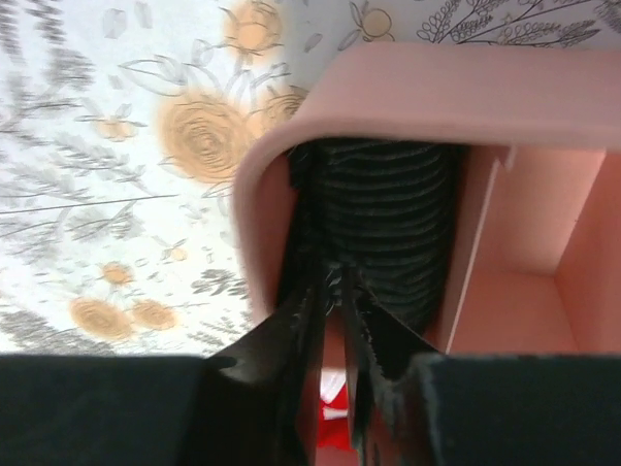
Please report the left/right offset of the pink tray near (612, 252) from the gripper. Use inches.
right 4.0 inches
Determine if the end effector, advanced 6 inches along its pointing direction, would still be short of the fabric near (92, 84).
no
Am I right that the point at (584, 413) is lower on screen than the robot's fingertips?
yes
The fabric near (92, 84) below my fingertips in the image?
no
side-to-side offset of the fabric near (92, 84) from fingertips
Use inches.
left 4.0 inches
